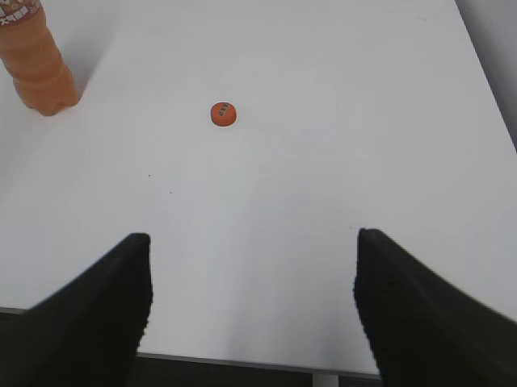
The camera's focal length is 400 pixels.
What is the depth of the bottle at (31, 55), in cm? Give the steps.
Actual size ≈ 5.5 cm
Edge pixels: (5, 67), (55, 45)
Size in pixels = √((55 - 5)² + (67 - 45)²) = 55 px
Distance = focal length · actual size / size in pixels = 400 · 5.5 / 55 = 40.0 cm
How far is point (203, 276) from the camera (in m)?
0.34
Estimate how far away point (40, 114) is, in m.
0.46
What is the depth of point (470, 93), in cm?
50.0
